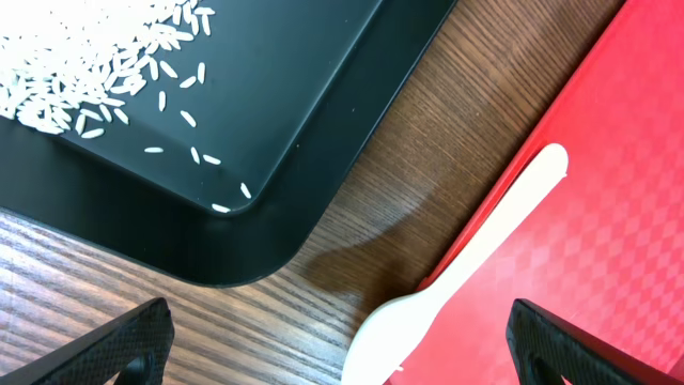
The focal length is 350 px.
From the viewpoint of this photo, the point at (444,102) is 6.2 in away.
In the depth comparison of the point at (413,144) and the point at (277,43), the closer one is the point at (277,43).
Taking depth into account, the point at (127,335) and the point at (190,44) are 3.8 in apart.
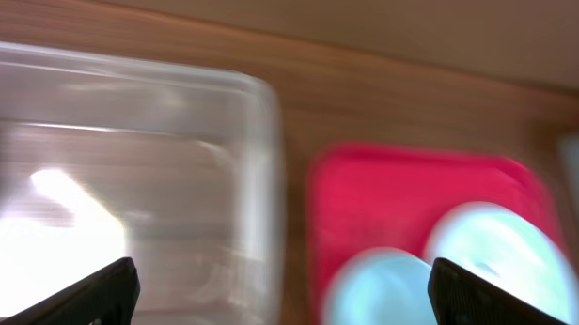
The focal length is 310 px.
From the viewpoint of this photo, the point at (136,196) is 10.6 in away.
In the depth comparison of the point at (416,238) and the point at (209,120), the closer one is the point at (209,120).
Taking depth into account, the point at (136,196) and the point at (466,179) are 14.1 in apart.
